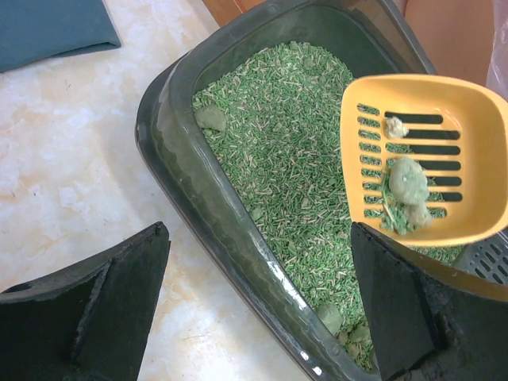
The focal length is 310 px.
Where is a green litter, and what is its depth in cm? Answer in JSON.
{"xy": [278, 148], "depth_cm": 30.9}
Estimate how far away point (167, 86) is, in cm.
19.8
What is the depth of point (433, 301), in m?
0.077
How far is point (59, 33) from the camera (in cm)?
27.4
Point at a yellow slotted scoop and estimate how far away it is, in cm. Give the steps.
Pixel: (456, 119)
Edge pixels: (424, 75), (424, 245)
Apparent span = 245 - 75 = 170 px
Actual span ≈ 10.7 cm
Depth = focal length · actual span / apparent span = 310 · 10.7 / 170 = 19.5 cm
